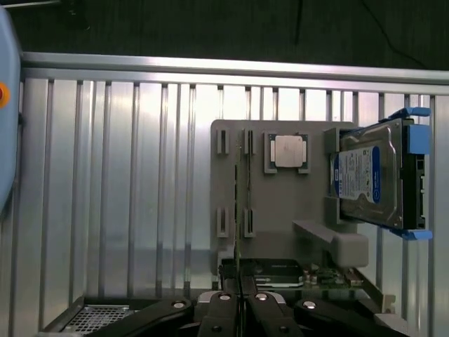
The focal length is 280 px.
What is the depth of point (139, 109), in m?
0.39
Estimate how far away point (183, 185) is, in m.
0.39
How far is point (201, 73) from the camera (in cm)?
40.1
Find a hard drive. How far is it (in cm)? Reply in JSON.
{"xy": [377, 165], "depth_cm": 27.8}
